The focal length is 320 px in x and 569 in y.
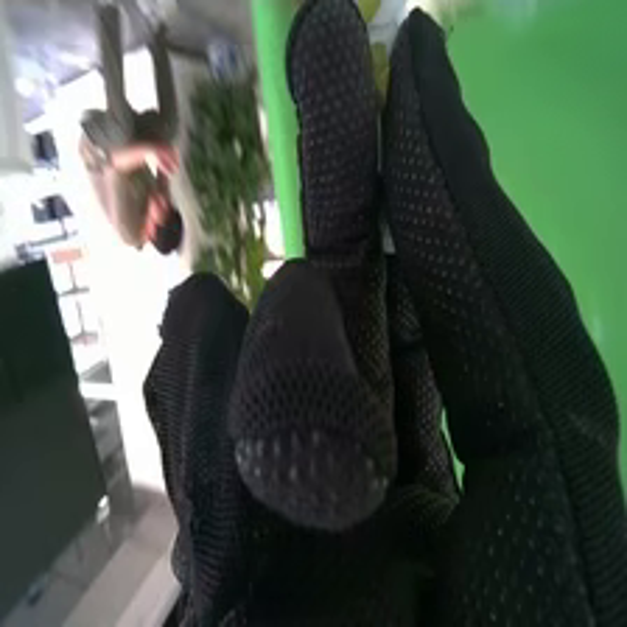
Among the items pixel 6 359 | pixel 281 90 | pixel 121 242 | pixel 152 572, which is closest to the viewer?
pixel 6 359

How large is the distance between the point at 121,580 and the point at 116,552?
307mm

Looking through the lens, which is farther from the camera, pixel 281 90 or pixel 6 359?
pixel 281 90

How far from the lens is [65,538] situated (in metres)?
0.674

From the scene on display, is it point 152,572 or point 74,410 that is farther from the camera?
point 152,572

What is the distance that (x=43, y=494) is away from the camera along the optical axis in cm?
64.4

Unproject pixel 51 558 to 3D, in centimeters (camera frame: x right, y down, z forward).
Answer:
(-54.9, 28.8, 65.0)

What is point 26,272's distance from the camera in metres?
0.637

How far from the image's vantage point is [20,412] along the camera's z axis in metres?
0.618

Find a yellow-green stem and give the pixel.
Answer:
(379, 54)

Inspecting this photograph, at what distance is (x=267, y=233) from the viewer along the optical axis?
9.678ft

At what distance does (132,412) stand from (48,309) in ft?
9.296

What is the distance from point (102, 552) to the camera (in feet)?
9.714

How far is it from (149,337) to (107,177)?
1.223m

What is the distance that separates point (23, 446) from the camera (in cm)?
62.1

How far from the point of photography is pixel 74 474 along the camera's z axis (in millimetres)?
695

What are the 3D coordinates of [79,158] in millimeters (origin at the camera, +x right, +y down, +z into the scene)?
(-1431, -521, 1892)

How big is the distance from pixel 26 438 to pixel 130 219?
4.916 ft
